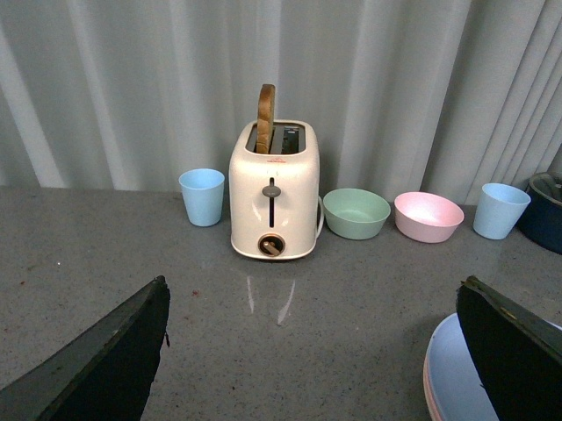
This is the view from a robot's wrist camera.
| lateral gap to the toaster (millimetres; count left as positive) | 17 |
| tool tip to the toaster along axis (millimetres) | 341 |
